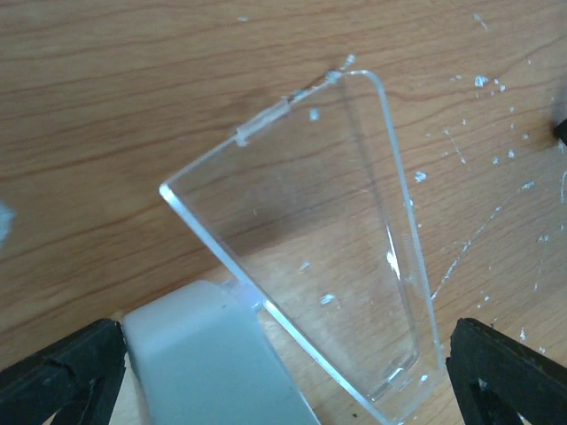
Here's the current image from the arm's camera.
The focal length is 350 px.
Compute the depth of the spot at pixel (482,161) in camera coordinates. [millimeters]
That's 168 millimeters.

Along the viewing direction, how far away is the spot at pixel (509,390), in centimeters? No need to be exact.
Maybe 7 centimeters.

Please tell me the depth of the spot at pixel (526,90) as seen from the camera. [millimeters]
Its depth is about 176 millimeters.

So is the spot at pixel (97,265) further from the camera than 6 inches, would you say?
no

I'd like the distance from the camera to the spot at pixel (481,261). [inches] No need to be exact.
I'd say 7 inches.

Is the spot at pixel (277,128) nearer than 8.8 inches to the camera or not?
yes

